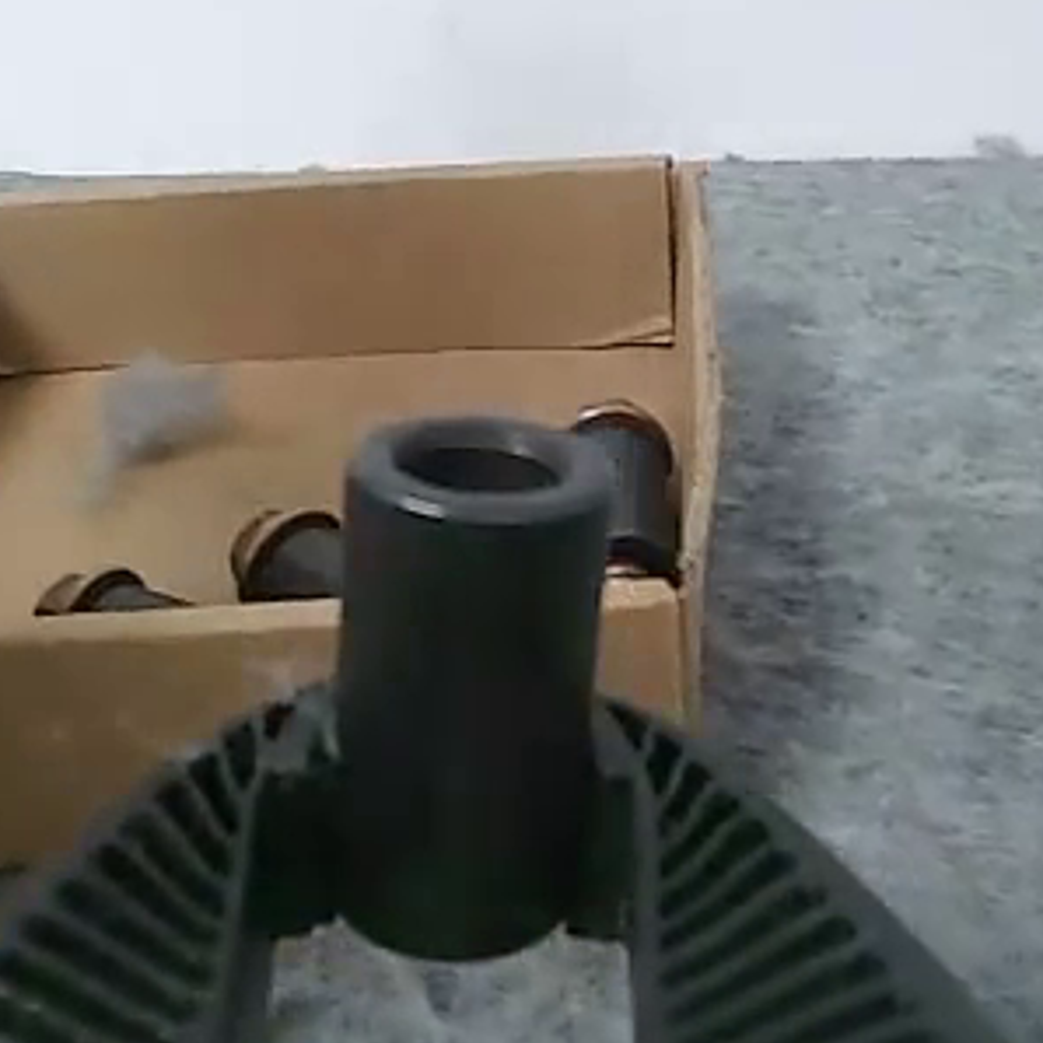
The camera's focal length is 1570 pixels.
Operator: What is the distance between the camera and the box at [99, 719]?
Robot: 20.4 centimeters.
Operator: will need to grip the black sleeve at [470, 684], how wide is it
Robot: 1.8 centimeters.
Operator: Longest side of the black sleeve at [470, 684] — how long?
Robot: 3.9 centimeters.
